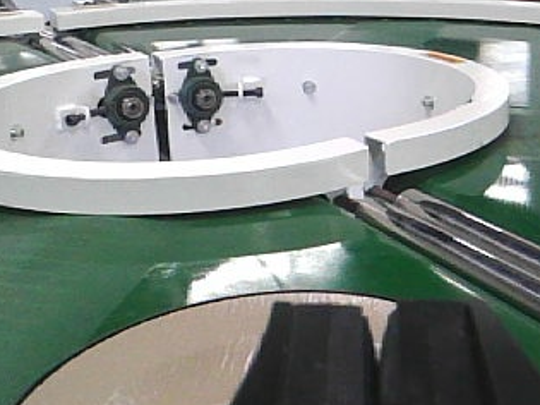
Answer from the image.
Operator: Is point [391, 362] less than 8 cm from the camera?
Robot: No
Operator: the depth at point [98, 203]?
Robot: 69.7 cm
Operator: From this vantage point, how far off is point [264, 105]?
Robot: 122.3 cm
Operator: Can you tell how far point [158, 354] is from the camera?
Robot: 42.9 cm
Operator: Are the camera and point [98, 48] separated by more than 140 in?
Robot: No
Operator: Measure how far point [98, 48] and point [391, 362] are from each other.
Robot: 142.2 cm
